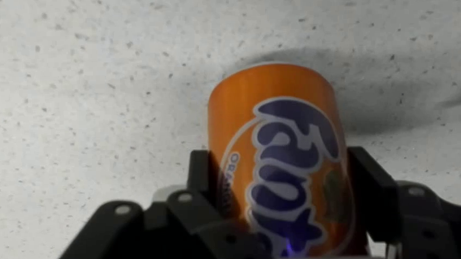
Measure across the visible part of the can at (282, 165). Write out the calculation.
Actual size ≈ 4.9 cm
Opposite edges: (216, 179), (347, 152)
Size in pixels = √((347 − 216)² + (179 − 152)²) = 134 px
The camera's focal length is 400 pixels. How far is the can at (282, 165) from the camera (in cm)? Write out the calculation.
Depth = focal length × actual size / size in pixels = 400 × 4.9 / 134 = 14.6 cm
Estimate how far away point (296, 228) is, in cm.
12.3
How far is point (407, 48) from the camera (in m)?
0.169
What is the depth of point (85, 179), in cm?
23.9
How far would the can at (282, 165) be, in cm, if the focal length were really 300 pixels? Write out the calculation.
Depth = focal length × actual size / size in pixels = 300 × 4.9 / 134 = 11.0 cm
